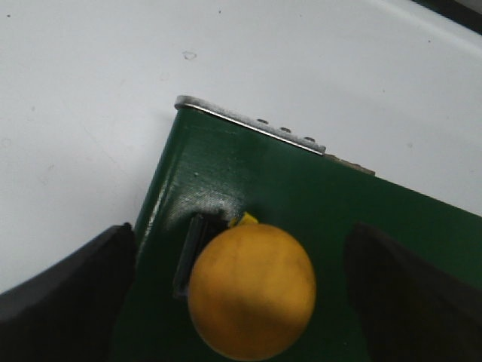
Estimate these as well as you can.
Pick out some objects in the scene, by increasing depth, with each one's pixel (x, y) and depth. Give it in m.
- black plastic part: [68, 311], 0.080 m
- black plastic part: [407, 308], 0.085 m
- black plastic part: [203, 228], 0.178 m
- yellow plastic part: [247, 219], 0.181 m
- green metal box: [215, 160], 0.185 m

